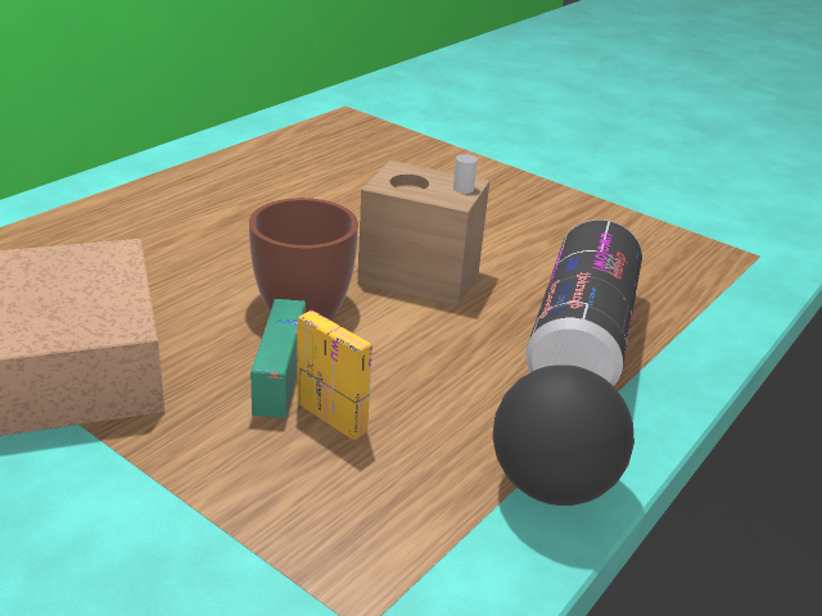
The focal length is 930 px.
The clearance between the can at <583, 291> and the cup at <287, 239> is 115 mm.
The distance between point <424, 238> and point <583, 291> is 112 mm.
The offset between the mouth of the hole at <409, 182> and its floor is 8 mm.
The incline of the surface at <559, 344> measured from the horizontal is 90 deg.
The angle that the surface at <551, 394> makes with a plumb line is 66 deg.
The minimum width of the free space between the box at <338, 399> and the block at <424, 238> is 122 mm.
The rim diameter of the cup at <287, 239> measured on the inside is 58 mm.
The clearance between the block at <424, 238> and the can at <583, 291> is 52 mm.
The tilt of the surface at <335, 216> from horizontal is 89 deg.
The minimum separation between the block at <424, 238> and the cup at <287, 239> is 12 mm.
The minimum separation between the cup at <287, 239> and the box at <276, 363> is 10 mm.
